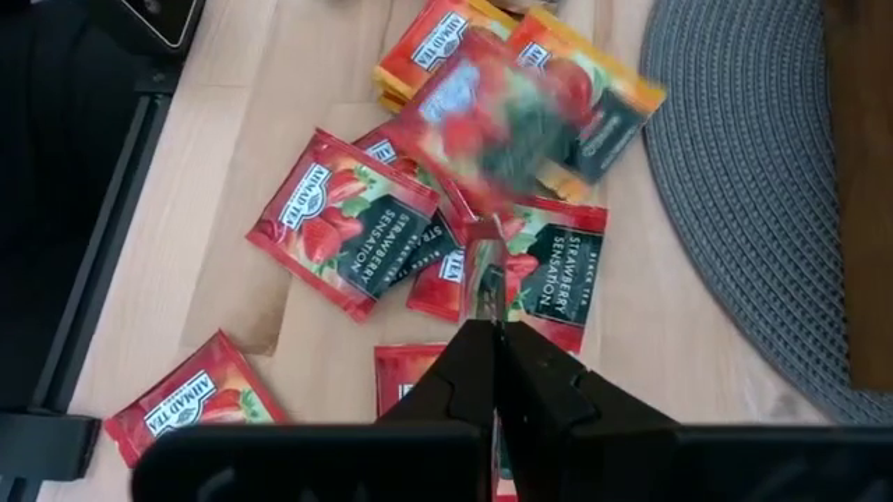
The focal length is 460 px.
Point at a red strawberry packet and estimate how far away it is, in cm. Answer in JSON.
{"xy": [482, 123], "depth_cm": 20.2}
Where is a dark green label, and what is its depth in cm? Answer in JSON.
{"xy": [377, 251], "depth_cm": 20.1}
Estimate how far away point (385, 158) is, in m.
0.216
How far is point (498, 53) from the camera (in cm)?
21.3
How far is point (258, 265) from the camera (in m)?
0.215
